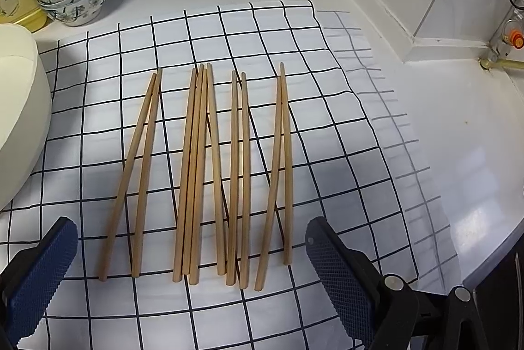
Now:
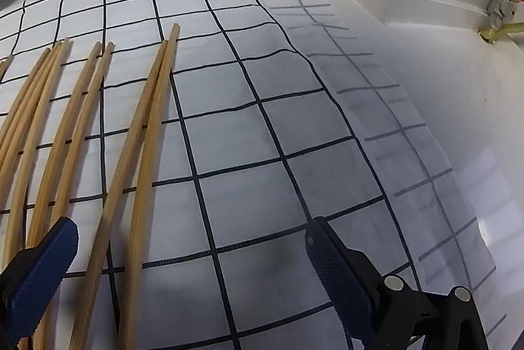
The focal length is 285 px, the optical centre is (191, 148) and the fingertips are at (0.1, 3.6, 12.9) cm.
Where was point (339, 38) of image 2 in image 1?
[375, 79]
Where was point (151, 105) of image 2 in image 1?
[280, 122]
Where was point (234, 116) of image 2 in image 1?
[322, 132]
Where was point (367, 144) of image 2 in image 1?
[384, 151]
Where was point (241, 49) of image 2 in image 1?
[323, 88]
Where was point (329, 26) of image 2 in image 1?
[369, 69]
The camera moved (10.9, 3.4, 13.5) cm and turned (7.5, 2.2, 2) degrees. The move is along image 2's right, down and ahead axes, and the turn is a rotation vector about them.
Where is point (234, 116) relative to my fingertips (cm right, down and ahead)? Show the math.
Match in image 1: (322, 132)
Lens distortion: too large to triangulate
Depth: about 16.0 cm
Right of the camera = (x - centre x) * depth / focal length = (234 - 191) * 16.0 / 285 = 2.4 cm
Down from the camera = (y - centre y) * depth / focal length = (116 - 148) * 16.0 / 285 = -1.8 cm
From the fingertips = (right, down, depth) - fingertips = (2.4, -1.8, 16.0) - (0.1, 3.6, 12.9) = (2.3, -5.4, 3.1) cm
Would the fingertips close on that exact spot? no
